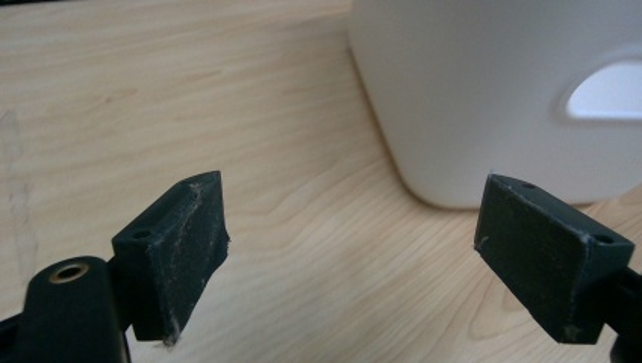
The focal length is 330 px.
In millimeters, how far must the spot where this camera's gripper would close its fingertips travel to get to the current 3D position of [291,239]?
86

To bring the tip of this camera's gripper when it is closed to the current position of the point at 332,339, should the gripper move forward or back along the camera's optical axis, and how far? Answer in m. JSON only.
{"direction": "forward", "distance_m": 0.043}

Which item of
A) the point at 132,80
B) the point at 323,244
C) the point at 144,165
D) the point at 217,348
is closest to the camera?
the point at 217,348

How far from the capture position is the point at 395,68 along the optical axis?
8.46 inches

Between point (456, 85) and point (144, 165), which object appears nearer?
point (456, 85)

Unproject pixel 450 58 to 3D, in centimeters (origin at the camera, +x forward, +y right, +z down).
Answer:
(15.7, 6.2, -6.0)

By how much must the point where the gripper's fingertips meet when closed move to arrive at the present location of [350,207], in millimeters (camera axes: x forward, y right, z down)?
(96, 9, 9)

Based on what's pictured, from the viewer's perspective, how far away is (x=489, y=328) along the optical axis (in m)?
0.168

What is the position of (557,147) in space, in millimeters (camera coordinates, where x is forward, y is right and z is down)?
(167, 122, -18)

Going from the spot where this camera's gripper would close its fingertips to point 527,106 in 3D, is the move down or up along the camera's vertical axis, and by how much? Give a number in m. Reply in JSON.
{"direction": "up", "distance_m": 0.042}

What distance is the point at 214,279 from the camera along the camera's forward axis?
0.170m

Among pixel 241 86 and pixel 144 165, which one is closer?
pixel 144 165

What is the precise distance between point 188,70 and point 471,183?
25.2 centimetres

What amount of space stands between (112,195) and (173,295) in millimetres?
160

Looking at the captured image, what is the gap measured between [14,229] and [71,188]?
0.034m

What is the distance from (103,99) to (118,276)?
0.245 meters

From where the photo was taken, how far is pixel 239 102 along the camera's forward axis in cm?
27.0

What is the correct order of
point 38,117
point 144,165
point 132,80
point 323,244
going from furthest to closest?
point 132,80, point 38,117, point 144,165, point 323,244

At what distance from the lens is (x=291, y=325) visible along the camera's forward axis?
159 mm

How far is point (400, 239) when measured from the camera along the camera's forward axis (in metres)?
0.198

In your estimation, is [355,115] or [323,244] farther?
[355,115]

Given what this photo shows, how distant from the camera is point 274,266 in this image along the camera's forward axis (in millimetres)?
178

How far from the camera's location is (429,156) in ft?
0.630

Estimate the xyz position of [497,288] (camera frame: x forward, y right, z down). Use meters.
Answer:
(0.184, 0.099, 0.060)

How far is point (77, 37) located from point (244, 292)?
1.027 ft

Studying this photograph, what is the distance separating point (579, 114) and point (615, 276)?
0.115m

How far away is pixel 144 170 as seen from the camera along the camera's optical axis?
213mm
